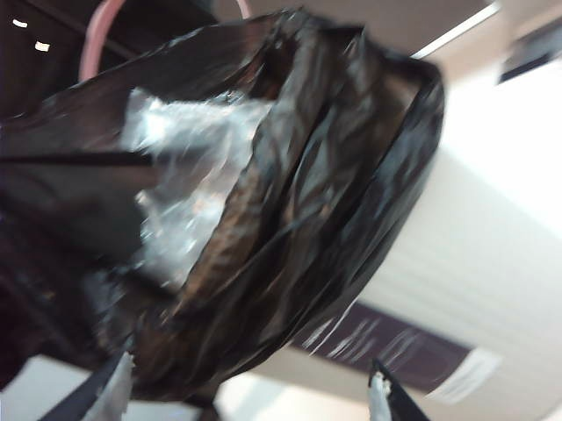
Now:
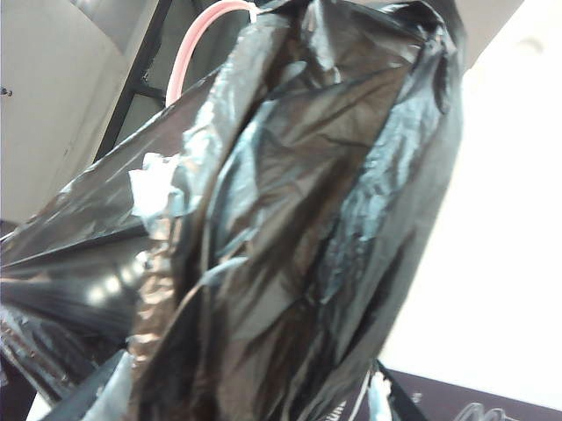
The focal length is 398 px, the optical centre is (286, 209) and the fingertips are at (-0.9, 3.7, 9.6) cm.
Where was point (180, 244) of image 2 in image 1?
[269, 198]
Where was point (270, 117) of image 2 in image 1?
[336, 120]
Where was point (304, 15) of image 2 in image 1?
[347, 44]
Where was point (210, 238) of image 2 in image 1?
[295, 197]
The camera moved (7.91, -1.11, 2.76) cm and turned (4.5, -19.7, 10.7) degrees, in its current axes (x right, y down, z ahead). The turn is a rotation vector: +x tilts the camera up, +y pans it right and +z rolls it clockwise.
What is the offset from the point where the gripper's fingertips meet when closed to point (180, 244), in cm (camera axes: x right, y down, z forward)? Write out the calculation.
Match in image 1: (269, 198)
Lens distortion: small
With the camera's turn undone = (269, 198) rotated by (-4.5, 19.7, -10.7) degrees = (410, 220)
Shift in x = 410 - 180 = 230 px
Pixels from centre = 410 - 286 = 124 px
Depth = (focal length × move right - pixels from centre × move ahead) / shift = (398 × 7.91 - 124 × 2.76) / 230 = (3148.18 - 342.24) / 230 = 2805.94 / 230 = 12.2 cm
Right of the camera = (x - centre x) × depth / focal length = (180 - 286) × 12.2 / 398 = -3.2 cm
Down from the camera = (y - centre y) × depth / focal length = (244 - 209) × 12.2 / 398 = 1.1 cm
Offset = (right, down, depth) - fingertips = (-3.2, 1.1, 12.2) - (-0.9, 3.7, 9.6) = (-2.3, -2.6, 2.6) cm
Between the fingers? no
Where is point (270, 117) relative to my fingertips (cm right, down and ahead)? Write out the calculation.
Match in image 1: (336, 120)
Lens distortion: small
With the camera's turn undone = (336, 120) rotated by (-4.5, 19.7, -10.7) degrees = (468, 123)
Shift in x = 468 - 270 = 198 px
Pixels from centre = 468 - 286 = 182 px
Depth = (focal length × move right - pixels from centre × move ahead) / shift = (398 × 7.91 - 182 × 2.76) / 198 = (3148.18 - 502.32) / 198 = 2645.86 / 198 = 13.4 cm
Right of the camera = (x - centre x) × depth / focal length = (270 - 286) × 13.4 / 398 = -0.5 cm
Down from the camera = (y - centre y) × depth / focal length = (117 - 209) × 13.4 / 398 = -3.1 cm
Offset = (right, down, depth) - fingertips = (-0.5, -3.1, 13.4) - (-0.9, 3.7, 9.6) = (0.4, -6.8, 3.8) cm
Between the fingers? no
